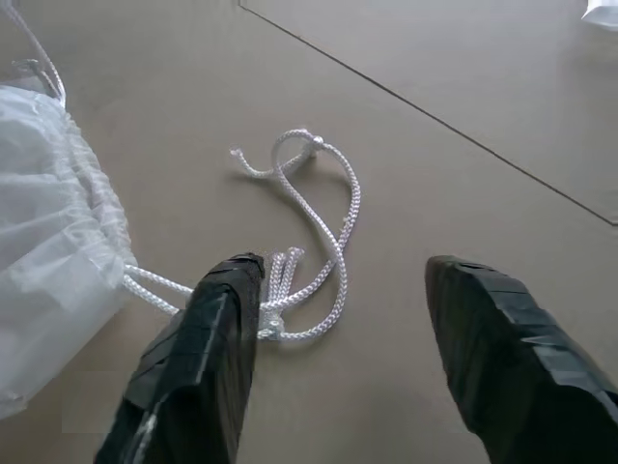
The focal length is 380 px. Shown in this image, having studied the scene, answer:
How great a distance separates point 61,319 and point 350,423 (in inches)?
3.29

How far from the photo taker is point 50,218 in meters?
0.118

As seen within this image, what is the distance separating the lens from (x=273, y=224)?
0.484 feet

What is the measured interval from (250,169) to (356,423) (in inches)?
4.20

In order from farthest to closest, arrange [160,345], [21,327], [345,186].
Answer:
1. [345,186]
2. [21,327]
3. [160,345]

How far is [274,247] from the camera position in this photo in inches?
5.58

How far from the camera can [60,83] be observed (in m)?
0.214

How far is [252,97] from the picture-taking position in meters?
0.189

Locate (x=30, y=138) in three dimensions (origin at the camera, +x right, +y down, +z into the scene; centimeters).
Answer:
(-9.6, -3.3, 13.4)

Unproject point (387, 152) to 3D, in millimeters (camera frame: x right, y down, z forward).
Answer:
(35, -33, 158)

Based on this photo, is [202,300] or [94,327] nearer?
[202,300]

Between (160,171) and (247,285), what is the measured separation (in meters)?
0.109

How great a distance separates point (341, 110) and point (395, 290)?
9.0 centimetres

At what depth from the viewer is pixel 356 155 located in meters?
0.159

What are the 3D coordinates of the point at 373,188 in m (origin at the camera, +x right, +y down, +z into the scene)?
(0.028, -0.017, 0.149)

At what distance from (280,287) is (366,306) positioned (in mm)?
30

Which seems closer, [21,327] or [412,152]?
[21,327]

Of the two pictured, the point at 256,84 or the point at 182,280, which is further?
the point at 256,84

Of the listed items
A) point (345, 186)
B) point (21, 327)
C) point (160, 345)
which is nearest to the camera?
point (160, 345)

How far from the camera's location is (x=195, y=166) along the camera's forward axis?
170 millimetres

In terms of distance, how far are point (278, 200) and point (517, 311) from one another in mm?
103

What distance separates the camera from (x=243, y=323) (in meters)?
0.076

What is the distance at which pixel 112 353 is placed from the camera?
117mm
